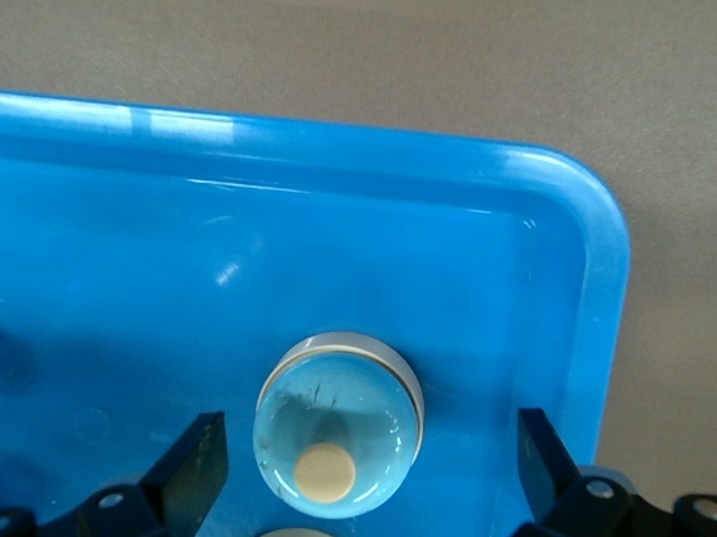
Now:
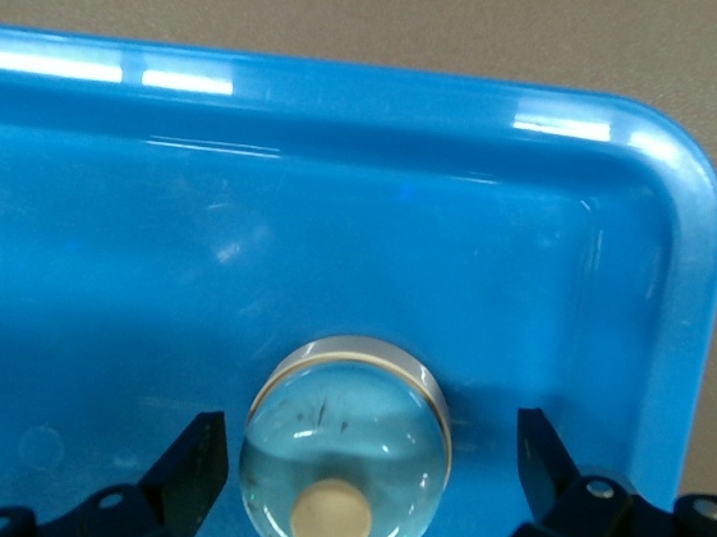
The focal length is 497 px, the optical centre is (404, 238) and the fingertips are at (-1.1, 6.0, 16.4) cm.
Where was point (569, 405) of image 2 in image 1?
[517, 383]
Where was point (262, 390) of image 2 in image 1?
[271, 375]
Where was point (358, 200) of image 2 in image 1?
[343, 222]
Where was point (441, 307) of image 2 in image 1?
[412, 307]
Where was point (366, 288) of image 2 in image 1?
[352, 293]
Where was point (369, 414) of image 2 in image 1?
[354, 393]
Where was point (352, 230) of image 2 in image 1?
[338, 247]
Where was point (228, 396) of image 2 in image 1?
[242, 382]
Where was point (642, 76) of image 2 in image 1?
[572, 120]
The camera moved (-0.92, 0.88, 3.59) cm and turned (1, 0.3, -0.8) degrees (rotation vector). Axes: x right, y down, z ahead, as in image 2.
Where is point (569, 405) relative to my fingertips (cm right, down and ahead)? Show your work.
Match in image 1: (517, 383)
Lens distortion: small
Without the rotation = (517, 383) rotated by (-1, -0.3, 0.8) degrees = (513, 394)
Disparity in x = 513 − 569 = -56 px
Pixels from centre = 513 − 404 = 109 px
Depth = (focal length × move right − pixels from centre × move ahead) / disparity = (497 × (-0.92) − 109 × 3.59) / (-56) = (-457.24 − 391.31) / (-56) = -848.55 / (-56) = 15.2 cm
Right of the camera = (x − centre x) × depth / focal length = (569 − 404) × 15.2 / 497 = 5.0 cm
Down from the camera = (y − centre y) × depth / focal length = (405 − 238) × 15.2 / 497 = 5.1 cm
Offset = (right, down, depth) − fingertips = (5.0, 5.1, 15.2) − (-1.1, 6.0, 16.4) = (6.1, -0.9, -1.2) cm
Would the fingertips close on that exact spot? no
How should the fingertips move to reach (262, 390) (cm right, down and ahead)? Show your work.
Match in image 1: (271, 375)
Lens distortion: small
Without the rotation = (271, 375) rotated by (-1, -0.3, 0.8) degrees = (266, 383)
Disparity in y = 383 − 390 = -7 px, too small to triangulate
Depth ≈ 15.0 cm
Right of the camera = (x − centre x) × depth / focal length = (262 − 404) × 15.0 / 497 = -4.3 cm
Down from the camera = (y − centre y) × depth / focal length = (390 − 238) × 15.0 / 497 = 4.6 cm
Offset = (right, down, depth) − fingertips = (-4.3, 4.6, 15.0) − (-1.1, 6.0, 16.4) = (-3.2, -1.4, -1.4) cm
Would the fingertips close on that exact spot? maybe
